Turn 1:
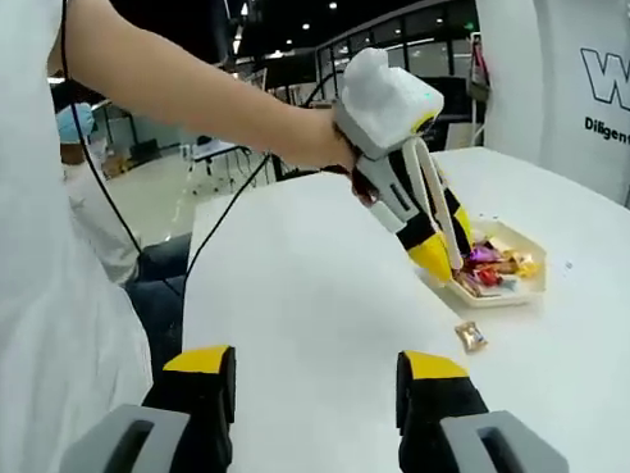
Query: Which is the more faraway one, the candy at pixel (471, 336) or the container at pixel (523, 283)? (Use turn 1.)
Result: the container
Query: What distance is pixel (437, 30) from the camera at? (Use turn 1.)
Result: approx. 2706 millimeters
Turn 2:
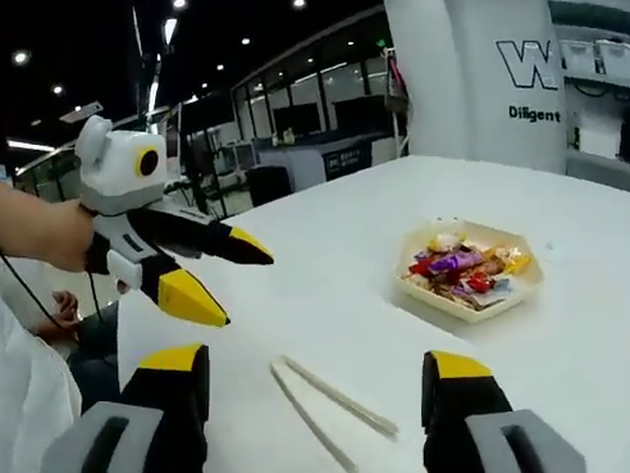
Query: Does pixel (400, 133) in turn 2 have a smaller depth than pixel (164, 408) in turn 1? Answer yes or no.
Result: no
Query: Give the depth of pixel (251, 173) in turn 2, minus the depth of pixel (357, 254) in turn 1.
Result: 2446 millimeters
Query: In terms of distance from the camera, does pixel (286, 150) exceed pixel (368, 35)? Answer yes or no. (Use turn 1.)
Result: no
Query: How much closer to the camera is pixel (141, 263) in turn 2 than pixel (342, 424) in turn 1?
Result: 61 millimeters
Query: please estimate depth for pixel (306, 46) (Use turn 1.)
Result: approx. 4638 millimeters
